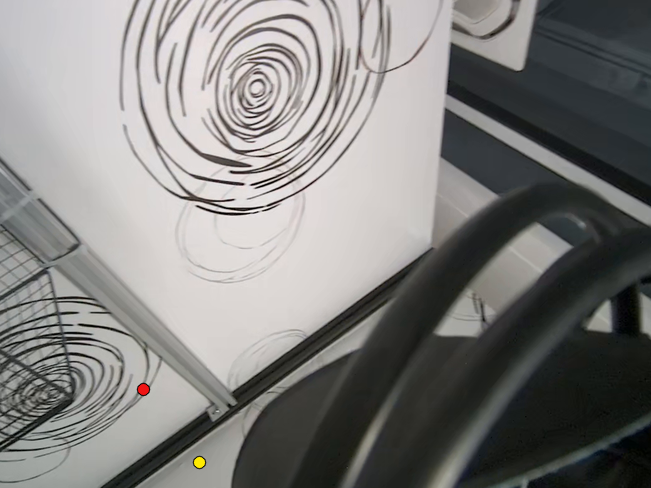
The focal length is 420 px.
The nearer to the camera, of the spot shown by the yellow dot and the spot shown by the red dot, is the spot shown by the red dot.
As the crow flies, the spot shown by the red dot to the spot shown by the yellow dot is 222 millimetres.
